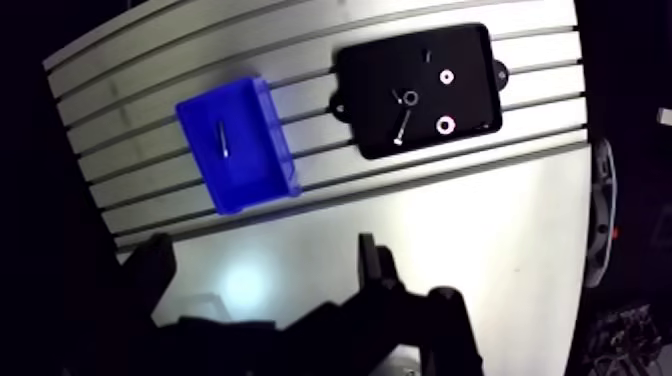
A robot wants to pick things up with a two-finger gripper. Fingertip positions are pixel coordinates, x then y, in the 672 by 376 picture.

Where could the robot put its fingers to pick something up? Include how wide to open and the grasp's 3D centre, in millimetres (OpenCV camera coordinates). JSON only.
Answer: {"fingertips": [[256, 130], [291, 122]], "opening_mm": 44, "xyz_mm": [-70, -86, 454]}

